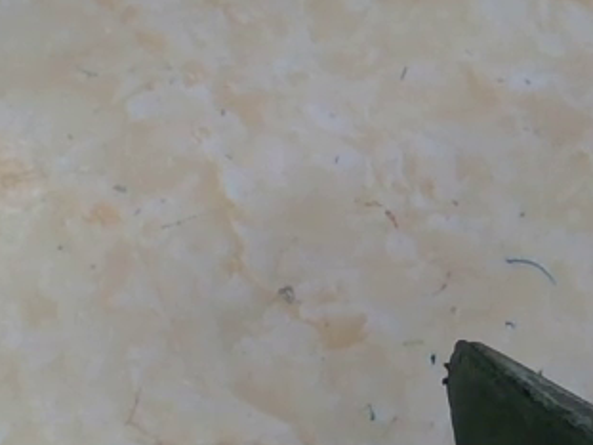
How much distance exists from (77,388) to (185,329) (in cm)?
5.0

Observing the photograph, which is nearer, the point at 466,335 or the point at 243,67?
the point at 466,335

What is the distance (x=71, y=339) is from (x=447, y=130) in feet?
0.614

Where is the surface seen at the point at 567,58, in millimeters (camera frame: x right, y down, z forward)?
(124, -75, 395)

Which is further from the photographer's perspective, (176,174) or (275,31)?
(275,31)

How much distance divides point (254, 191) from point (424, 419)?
0.386ft

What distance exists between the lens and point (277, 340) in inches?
13.19

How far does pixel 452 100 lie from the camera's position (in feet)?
1.256

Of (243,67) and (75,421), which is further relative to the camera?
(243,67)

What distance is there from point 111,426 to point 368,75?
0.193m

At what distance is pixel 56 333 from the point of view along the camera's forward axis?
329mm

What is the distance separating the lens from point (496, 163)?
0.372 metres

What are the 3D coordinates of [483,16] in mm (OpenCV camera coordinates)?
(87, -97, 401)

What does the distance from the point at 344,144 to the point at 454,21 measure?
0.085 meters

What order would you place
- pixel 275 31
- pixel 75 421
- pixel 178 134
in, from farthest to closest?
pixel 275 31 > pixel 178 134 > pixel 75 421

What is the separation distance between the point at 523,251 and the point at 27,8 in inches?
9.97

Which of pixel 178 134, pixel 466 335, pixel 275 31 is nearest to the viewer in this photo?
pixel 466 335

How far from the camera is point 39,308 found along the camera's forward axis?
13.12 inches

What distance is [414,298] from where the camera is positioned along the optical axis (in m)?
0.346

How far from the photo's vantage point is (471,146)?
0.374 m

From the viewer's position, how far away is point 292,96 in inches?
14.90

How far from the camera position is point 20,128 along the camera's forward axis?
14.32 inches

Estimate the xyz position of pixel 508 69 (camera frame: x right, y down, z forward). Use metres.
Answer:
(0.096, -0.070, 0.390)
